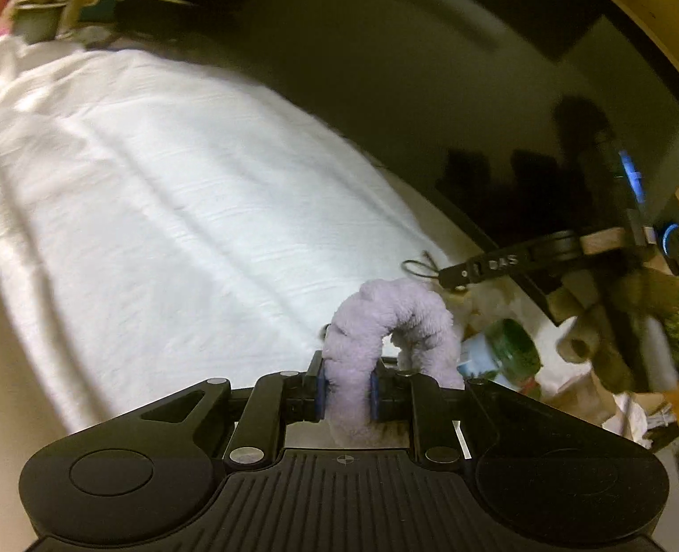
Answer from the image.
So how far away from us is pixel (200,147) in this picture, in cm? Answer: 30.6 cm.
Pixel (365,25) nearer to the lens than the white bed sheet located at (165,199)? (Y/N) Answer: N.
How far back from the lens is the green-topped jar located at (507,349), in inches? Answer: 10.9 in.
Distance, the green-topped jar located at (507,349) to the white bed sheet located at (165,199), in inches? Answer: 13.5 in.
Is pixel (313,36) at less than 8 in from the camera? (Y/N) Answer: N.
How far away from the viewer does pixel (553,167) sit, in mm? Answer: 325 mm.
